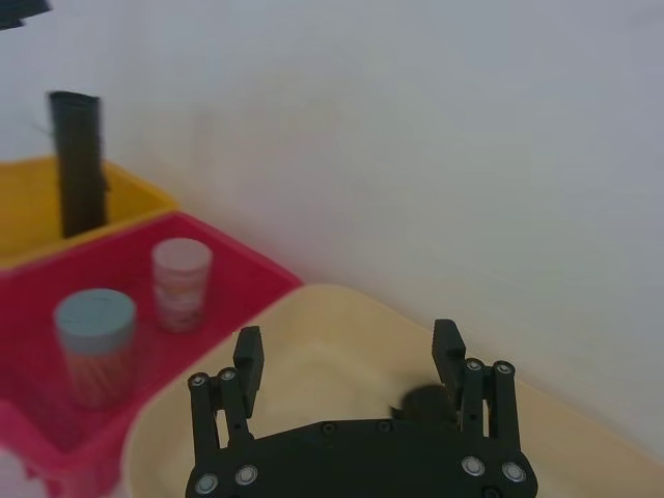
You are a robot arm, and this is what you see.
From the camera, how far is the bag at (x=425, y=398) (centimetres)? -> Its depth is about 34.9 cm.
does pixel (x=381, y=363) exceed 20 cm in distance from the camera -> Yes
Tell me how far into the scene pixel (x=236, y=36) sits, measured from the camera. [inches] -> 15.9 in or so.
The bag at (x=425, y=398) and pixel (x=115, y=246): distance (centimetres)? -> Close to 31.4 cm.
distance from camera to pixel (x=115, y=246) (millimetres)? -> I'd estimate 381 mm.
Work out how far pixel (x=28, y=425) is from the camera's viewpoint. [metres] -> Its depth is about 0.224 m.
